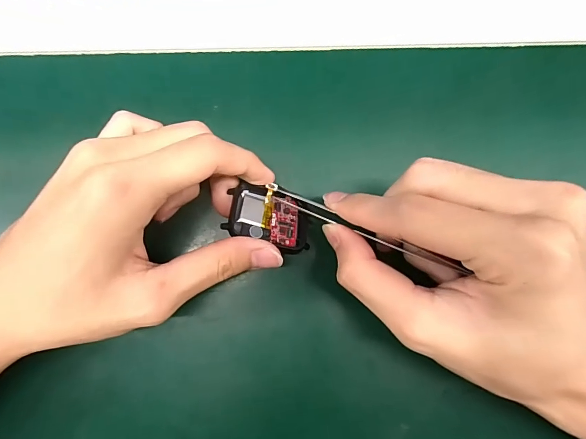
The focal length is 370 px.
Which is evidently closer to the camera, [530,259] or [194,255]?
[530,259]

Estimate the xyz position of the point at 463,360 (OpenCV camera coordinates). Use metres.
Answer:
(0.071, 0.060, 0.162)

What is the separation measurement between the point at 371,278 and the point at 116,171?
0.391 feet

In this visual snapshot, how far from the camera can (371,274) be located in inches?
6.81

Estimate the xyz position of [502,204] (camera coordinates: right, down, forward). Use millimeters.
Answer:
(82, -6, 153)

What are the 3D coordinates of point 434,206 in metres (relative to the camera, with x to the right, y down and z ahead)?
(0.057, -0.005, 0.155)

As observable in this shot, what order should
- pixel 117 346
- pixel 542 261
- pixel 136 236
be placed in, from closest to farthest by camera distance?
pixel 542 261 < pixel 136 236 < pixel 117 346

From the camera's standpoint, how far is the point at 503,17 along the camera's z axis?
323mm

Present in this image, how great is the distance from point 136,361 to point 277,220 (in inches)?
4.44

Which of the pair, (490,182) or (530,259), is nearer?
(530,259)

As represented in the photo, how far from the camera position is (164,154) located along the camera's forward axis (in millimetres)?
152

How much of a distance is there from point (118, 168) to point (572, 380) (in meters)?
0.202

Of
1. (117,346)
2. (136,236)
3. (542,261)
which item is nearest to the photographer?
(542,261)

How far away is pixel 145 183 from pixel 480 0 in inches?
13.26

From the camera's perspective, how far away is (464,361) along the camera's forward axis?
0.163 meters

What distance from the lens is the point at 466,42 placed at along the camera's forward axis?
344mm

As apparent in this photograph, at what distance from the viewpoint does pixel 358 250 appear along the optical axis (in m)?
0.179

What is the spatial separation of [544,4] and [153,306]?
0.366 metres

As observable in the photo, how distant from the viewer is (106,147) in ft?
0.501

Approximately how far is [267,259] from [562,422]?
0.151 metres

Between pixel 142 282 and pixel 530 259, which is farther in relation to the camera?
pixel 142 282

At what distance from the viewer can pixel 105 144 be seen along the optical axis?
0.503ft

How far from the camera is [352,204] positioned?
0.182 meters
